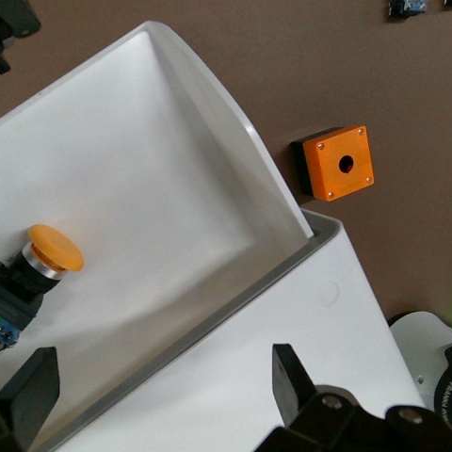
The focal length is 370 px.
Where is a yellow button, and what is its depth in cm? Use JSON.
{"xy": [54, 249], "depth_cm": 23.4}
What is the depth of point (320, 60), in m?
0.480
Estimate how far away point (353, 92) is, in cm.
50.1
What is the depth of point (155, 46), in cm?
23.5
